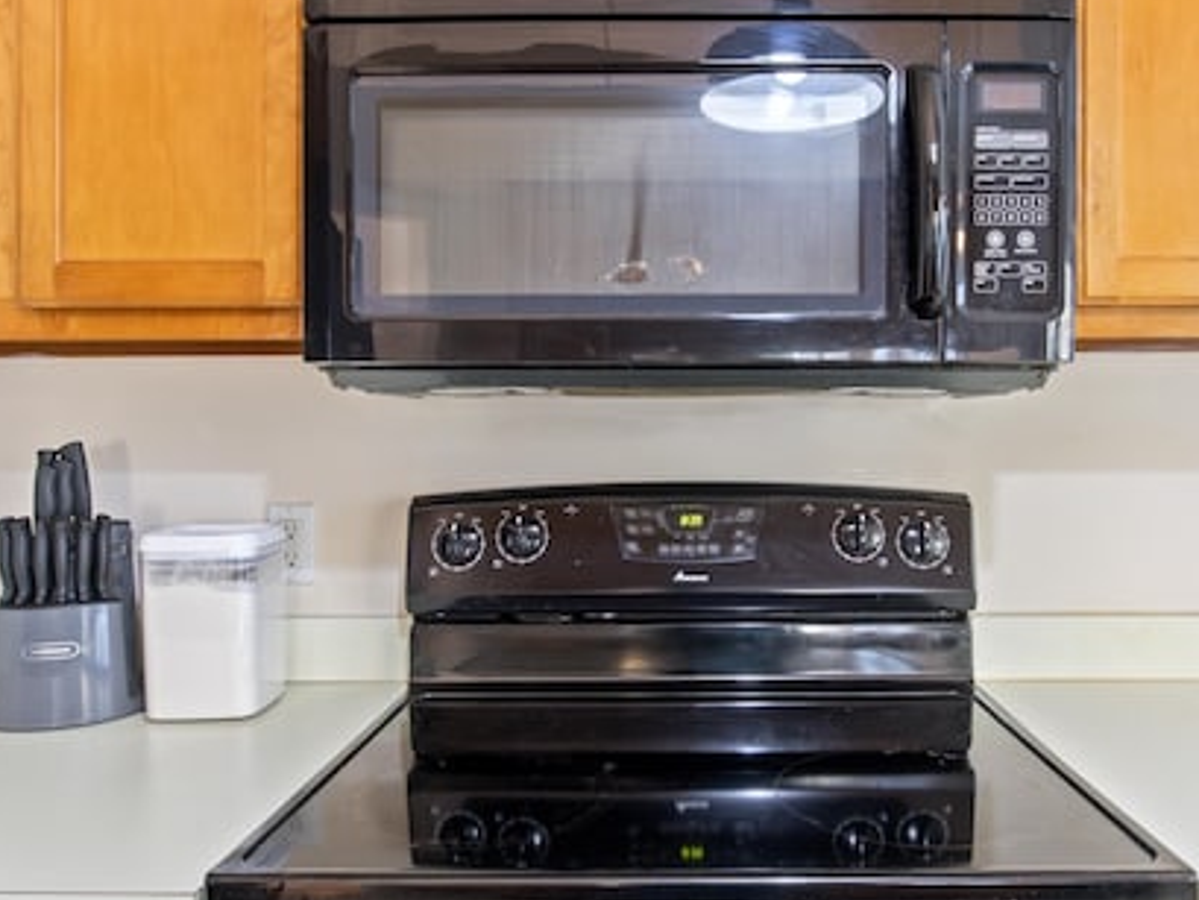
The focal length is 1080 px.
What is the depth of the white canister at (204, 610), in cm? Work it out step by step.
Edge pixels: (212, 524), (212, 720)
Actual span ≈ 22.7 cm
Span in pixels = 720 - 524 = 196 px
Distance from the camera = focal length · actual span / span in pixels = 1080 · 22.7 / 196 = 125.1 cm
